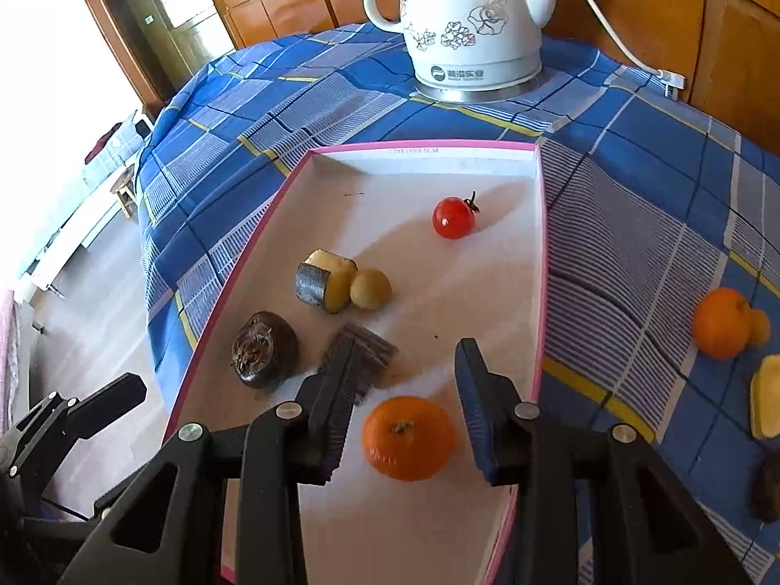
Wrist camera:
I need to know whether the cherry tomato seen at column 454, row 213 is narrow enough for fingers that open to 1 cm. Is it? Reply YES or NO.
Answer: NO
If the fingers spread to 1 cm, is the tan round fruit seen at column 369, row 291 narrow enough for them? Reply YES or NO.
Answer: NO
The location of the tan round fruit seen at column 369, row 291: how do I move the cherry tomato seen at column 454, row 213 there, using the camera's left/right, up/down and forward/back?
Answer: left 4.8 cm; down 4.5 cm; back 1.7 cm
